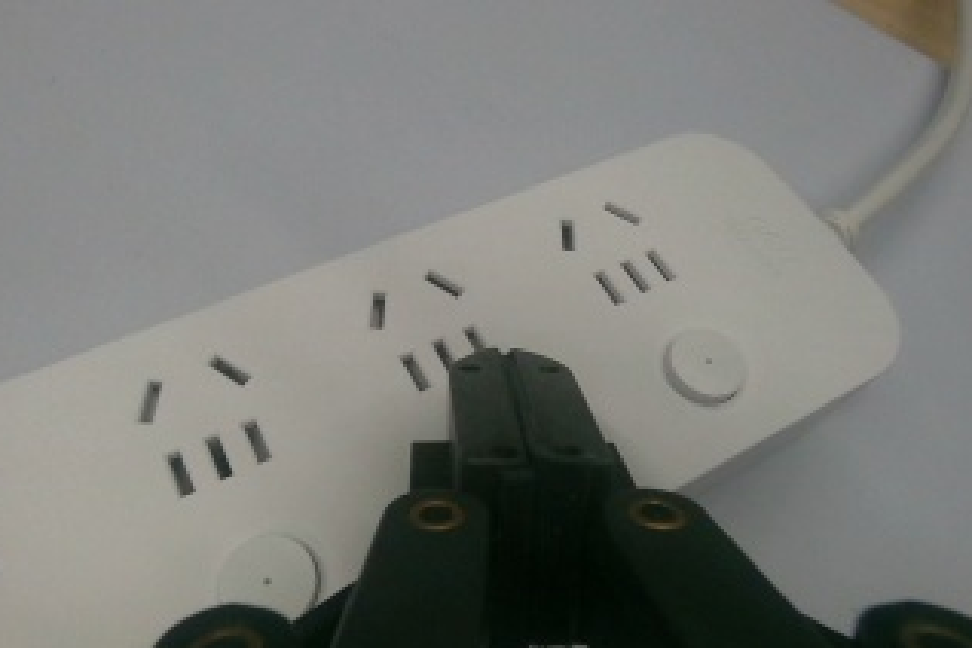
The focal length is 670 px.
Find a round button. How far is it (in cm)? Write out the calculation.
Location: (704, 359)
Edges: (667, 368), (744, 368)
Size in pixels = 744 - 667 = 77 px
True size ≈ 1.5 cm
Depth = focal length · true size / size in pixels = 670 · 1.5 / 77 = 13.1 cm
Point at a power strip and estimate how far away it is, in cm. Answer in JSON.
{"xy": [157, 481], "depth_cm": 10.5}
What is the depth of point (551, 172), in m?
0.186
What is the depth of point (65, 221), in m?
0.165
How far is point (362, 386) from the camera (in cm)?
11.5
